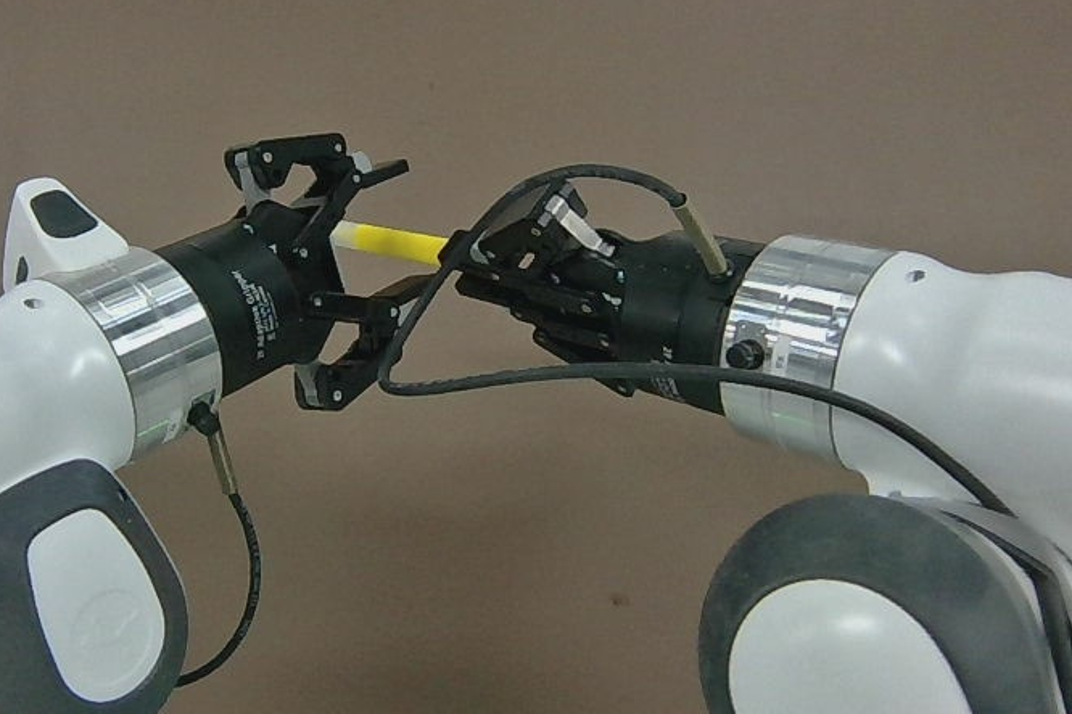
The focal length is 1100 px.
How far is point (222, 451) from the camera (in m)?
0.859
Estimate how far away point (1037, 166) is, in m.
0.897
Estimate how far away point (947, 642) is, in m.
0.296
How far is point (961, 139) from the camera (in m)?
0.900
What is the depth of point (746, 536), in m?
0.354
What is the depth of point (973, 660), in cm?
29.4
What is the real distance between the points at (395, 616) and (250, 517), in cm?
13.6
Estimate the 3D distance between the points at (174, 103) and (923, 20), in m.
0.626
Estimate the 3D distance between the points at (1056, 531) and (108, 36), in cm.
77.5
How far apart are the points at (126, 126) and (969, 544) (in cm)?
73.2
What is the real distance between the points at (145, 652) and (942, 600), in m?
0.278
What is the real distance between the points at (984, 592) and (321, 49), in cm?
71.7
